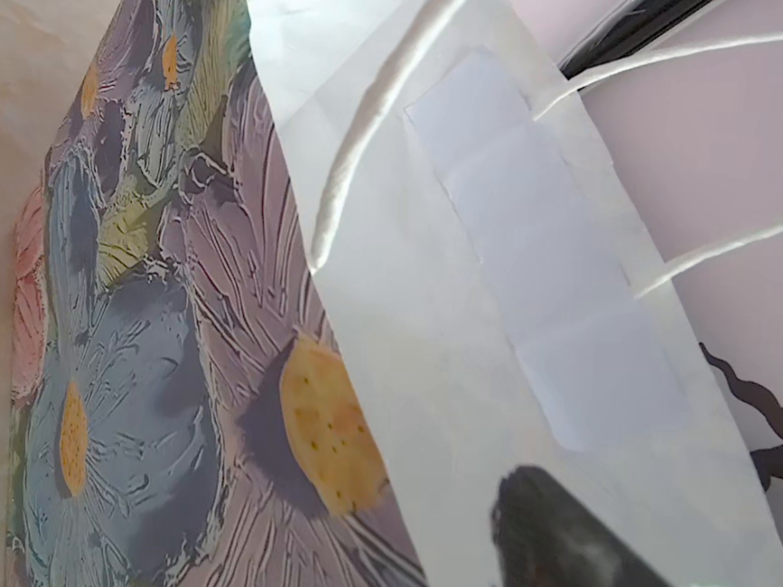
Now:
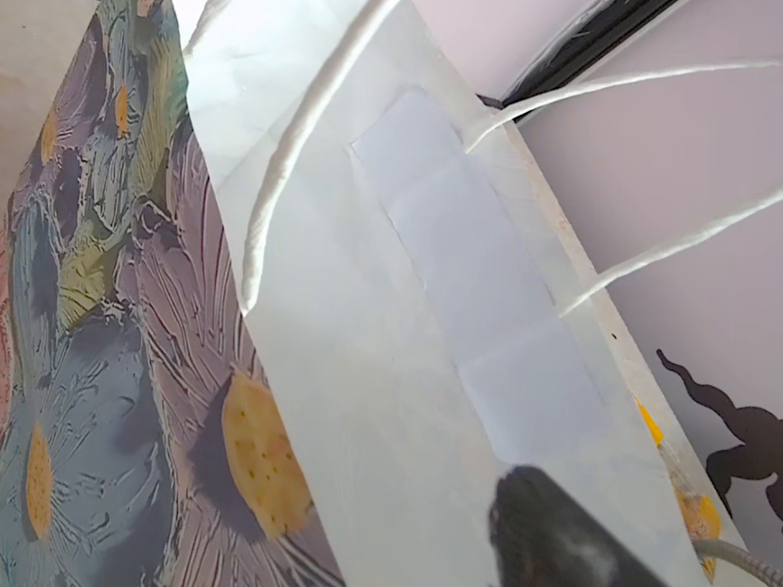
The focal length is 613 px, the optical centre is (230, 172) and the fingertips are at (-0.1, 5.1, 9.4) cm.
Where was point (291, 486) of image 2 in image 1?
[362, 461]
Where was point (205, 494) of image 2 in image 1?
[256, 463]
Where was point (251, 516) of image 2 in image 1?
[311, 489]
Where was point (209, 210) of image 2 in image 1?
[272, 161]
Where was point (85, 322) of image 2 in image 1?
[126, 280]
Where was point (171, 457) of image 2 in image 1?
[217, 422]
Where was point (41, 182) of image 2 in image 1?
[80, 136]
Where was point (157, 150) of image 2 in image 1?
[212, 98]
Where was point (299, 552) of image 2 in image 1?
[368, 532]
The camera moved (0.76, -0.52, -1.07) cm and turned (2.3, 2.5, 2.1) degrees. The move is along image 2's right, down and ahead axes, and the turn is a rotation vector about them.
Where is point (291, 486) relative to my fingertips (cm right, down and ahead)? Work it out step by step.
In image 1: (362, 461)
Lens distortion: small
Corrected for the turn = (362, 461) rotated by (-2.3, -2.5, -2.1) degrees = (348, 484)
Disparity in x = 348 - 291 = 57 px
Pixels from centre = 348 - 230 = 118 px
Depth = (focal length * move right - pixels from centre * move ahead) / disparity = (613 * 0.76 - 118 * (-1.07)) / 57 = (465.88 - (-126.26)) / 57 = 592.14 / 57 = 10.4 cm
Right of the camera ≈ 1.0 cm
Down from the camera ≈ 5.0 cm
Offset = (right, down, depth) - fingertips = (1.0, 5.0, 10.4) - (-0.1, 5.1, 9.4) = (1.1, -0.1, 1.0) cm
Between the fingers? maybe
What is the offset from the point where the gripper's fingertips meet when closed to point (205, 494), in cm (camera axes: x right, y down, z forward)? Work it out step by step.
In image 1: (256, 463)
Lens distortion: small
Corrected for the turn = (256, 463) rotated by (-2.3, -2.5, -2.1) degrees = (241, 493)
Disparity in x = 241 - 205 = 36 px
Pixels from centre = 241 - 230 = 11 px
Depth = (focal length * move right - pixels from centre * move ahead) / disparity = (613 * 0.76 - 11 * (-1.07)) / 36 = (465.88 - (-11.77)) / 36 = 477.65 / 36 = 13.3 cm
Right of the camera ≈ -0.6 cm
Down from the camera ≈ 6.5 cm
Offset = (right, down, depth) - fingertips = (-0.6, 6.5, 13.3) - (-0.1, 5.1, 9.4) = (-0.5, 1.4, 3.9) cm
Between the fingers? no
